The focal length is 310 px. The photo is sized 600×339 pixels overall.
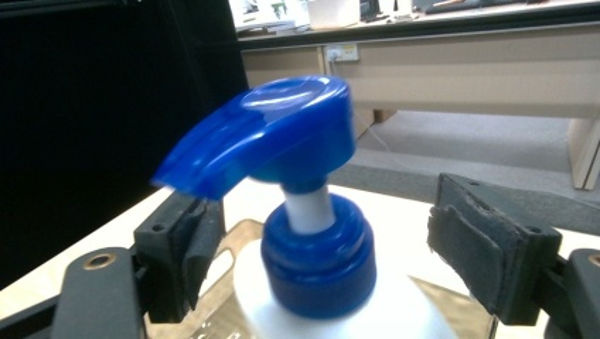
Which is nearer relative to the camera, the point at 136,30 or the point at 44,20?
the point at 44,20

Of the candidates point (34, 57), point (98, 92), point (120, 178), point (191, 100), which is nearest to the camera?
point (34, 57)

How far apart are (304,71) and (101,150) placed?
3.563ft

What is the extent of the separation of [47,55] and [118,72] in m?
0.234

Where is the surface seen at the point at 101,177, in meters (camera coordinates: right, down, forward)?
(-0.825, 0.034, 1.272)

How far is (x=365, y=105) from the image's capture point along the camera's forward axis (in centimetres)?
165.1

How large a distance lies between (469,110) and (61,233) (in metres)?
1.772

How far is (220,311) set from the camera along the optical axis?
352 mm

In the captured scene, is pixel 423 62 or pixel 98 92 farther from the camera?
pixel 423 62

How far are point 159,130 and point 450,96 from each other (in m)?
1.358

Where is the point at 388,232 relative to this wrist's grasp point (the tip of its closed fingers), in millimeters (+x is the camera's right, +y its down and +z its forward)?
(111, 79, 302)

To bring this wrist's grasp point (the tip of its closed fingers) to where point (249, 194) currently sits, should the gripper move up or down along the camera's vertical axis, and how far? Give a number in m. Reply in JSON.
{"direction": "down", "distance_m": 0.039}

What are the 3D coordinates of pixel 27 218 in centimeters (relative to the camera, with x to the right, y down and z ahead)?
(-96.2, 17.4, 108.0)

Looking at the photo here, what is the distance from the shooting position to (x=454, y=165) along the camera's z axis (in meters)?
1.610

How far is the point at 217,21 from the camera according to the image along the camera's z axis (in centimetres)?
131.2

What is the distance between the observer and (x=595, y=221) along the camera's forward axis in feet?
3.732

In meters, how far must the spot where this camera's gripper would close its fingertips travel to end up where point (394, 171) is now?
1.622

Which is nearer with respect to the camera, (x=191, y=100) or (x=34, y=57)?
(x=34, y=57)

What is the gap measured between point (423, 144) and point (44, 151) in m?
1.829

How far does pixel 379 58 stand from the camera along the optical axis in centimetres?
147.4

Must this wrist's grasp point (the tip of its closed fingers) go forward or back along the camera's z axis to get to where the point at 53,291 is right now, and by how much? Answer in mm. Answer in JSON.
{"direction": "forward", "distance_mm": 315}

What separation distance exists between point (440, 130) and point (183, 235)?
212.3cm

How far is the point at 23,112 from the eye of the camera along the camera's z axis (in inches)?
40.77

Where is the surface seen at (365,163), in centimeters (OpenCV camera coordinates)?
(38.3, -3.5, 178.4)

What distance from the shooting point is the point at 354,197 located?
0.493 meters

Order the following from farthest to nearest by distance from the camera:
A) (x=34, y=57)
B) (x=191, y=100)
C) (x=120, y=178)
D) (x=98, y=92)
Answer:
(x=191, y=100), (x=120, y=178), (x=98, y=92), (x=34, y=57)

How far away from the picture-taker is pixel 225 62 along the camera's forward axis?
138.8 cm
